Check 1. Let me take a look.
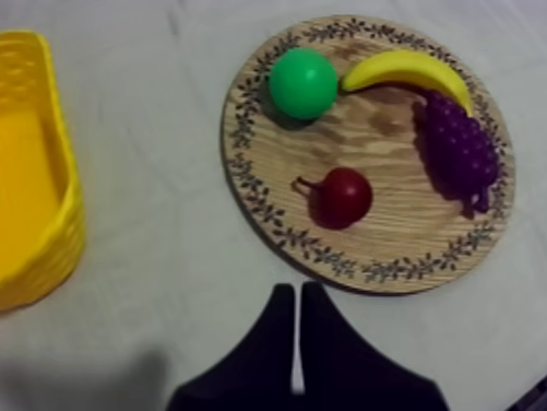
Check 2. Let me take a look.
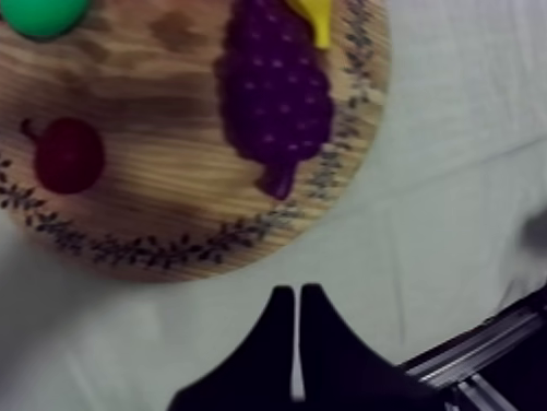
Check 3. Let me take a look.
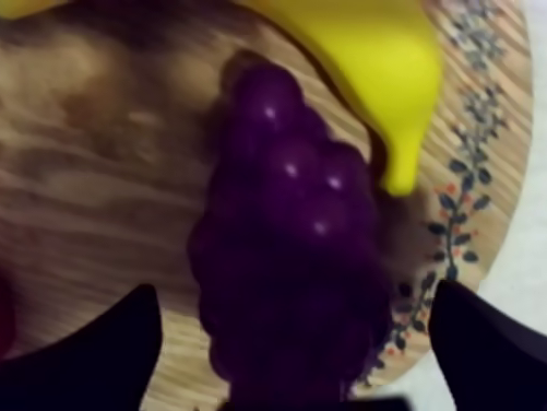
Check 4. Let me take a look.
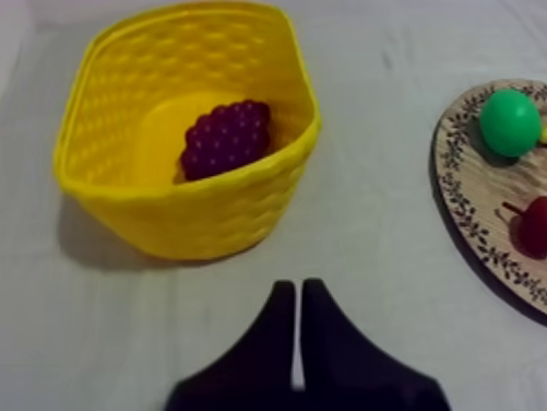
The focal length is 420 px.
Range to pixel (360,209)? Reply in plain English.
That's 367 mm.

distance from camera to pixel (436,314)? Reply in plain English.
Maybe 307 mm.

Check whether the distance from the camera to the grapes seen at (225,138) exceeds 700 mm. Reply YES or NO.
NO

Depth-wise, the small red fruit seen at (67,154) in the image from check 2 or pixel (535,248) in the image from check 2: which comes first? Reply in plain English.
The small red fruit seen at (67,154) in the image from check 2 is closer.

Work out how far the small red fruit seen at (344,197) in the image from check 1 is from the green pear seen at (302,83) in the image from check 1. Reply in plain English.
Best guess: 110 mm.

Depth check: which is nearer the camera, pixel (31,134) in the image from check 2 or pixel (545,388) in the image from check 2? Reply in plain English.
Pixel (31,134) in the image from check 2 is the nearer one.

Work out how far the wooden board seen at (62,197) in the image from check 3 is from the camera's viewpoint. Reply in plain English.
That's 150 mm.

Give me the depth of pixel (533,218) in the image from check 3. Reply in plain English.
Depth: 167 mm.

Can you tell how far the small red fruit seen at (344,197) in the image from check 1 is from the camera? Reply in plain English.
354 mm.

